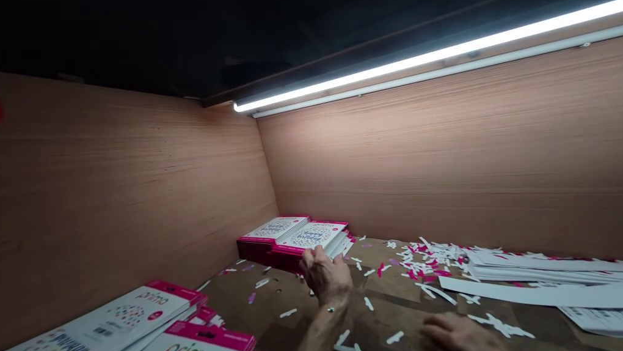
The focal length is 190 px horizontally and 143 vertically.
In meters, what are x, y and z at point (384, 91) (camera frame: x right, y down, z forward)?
(0.186, -0.284, 0.449)

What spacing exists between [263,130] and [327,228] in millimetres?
491

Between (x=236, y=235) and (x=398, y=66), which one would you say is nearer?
(x=398, y=66)

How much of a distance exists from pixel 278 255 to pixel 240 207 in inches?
8.75

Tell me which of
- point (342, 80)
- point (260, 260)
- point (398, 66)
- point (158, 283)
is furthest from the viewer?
point (260, 260)

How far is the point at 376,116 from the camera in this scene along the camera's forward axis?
18.38 inches

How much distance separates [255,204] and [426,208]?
1.721ft

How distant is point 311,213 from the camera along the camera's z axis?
70.9cm

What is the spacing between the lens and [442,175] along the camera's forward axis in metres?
0.42

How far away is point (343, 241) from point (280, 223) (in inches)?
8.55

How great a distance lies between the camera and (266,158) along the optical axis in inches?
28.66

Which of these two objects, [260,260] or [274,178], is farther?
[274,178]

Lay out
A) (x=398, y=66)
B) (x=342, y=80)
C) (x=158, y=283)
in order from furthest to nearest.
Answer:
(x=158, y=283) → (x=342, y=80) → (x=398, y=66)

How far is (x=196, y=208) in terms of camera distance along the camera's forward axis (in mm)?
533

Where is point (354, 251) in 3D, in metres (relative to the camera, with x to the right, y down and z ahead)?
(0.126, 0.285, 0.573)

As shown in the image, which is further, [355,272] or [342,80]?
[355,272]

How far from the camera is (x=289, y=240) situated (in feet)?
1.90

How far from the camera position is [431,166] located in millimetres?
427

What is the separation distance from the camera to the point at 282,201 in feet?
2.52

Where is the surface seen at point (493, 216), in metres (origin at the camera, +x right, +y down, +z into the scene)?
(0.402, 0.118, 0.407)

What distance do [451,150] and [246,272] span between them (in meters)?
0.65

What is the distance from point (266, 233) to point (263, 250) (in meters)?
0.06

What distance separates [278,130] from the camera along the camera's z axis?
651 millimetres
